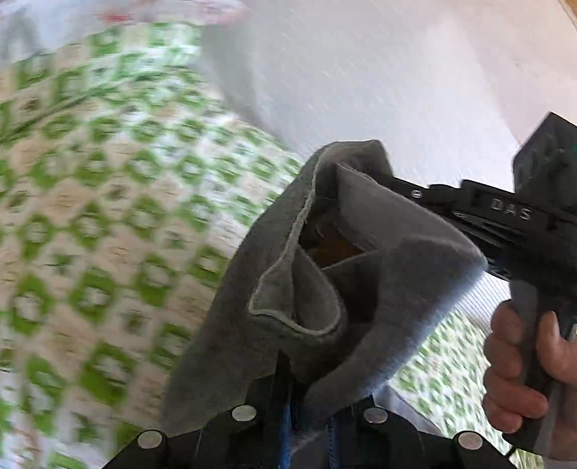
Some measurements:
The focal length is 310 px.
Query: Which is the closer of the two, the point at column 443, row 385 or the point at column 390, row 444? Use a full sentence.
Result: Weighing the point at column 443, row 385 against the point at column 390, row 444 for camera distance, the nearer is the point at column 390, row 444.
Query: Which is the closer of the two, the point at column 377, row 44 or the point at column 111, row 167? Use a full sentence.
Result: Weighing the point at column 377, row 44 against the point at column 111, row 167 for camera distance, the nearer is the point at column 111, row 167.
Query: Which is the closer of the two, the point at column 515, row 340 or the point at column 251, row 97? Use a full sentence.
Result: Weighing the point at column 515, row 340 against the point at column 251, row 97 for camera distance, the nearer is the point at column 515, row 340.
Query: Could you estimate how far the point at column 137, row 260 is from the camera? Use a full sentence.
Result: The point at column 137, row 260 lies at roughly 25.0 centimeters from the camera.
